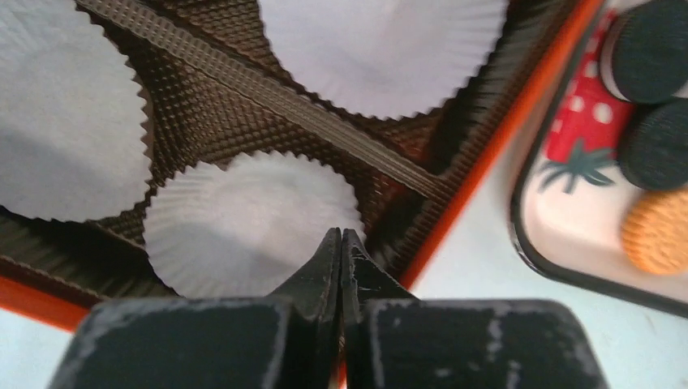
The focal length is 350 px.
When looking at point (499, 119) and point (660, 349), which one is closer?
point (499, 119)

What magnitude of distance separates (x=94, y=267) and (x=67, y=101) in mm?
75

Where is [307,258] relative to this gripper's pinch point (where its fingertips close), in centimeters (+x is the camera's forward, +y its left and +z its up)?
(1.9, 1.7, -1.2)

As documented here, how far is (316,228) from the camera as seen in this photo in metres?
0.165

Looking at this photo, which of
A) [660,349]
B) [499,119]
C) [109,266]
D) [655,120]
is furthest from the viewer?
[660,349]

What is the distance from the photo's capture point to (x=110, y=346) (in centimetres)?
3.1

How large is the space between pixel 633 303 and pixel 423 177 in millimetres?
164

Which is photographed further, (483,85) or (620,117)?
(620,117)

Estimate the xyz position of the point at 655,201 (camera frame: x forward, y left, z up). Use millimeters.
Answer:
(184, -165, -3)

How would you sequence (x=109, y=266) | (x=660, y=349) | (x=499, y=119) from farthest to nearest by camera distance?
(x=660, y=349)
(x=109, y=266)
(x=499, y=119)

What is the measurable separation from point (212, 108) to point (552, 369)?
0.156 m

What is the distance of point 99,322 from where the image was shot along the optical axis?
3.2 cm

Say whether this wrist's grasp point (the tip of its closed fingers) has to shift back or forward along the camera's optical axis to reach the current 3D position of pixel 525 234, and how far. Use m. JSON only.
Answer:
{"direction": "forward", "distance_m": 0.032}

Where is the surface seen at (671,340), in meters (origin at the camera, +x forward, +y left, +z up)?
(0.215, -0.202, -0.090)

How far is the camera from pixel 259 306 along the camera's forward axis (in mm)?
33

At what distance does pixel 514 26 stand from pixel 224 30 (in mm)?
119

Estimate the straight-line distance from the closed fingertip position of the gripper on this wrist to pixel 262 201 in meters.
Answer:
0.042

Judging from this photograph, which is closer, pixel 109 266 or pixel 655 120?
pixel 109 266

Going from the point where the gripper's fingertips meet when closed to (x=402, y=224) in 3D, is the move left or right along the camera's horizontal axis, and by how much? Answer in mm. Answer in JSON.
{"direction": "right", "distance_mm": 25}

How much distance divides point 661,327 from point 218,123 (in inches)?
11.04

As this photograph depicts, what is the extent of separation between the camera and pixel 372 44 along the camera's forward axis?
0.159 metres

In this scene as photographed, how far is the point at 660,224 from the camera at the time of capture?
0.185 metres

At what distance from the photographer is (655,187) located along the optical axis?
179 mm

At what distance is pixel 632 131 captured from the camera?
0.568 feet

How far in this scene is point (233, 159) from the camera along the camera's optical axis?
155mm

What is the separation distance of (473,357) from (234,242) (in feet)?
0.488

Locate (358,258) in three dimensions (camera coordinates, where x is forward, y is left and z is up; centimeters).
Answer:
(10.7, -0.4, -1.9)
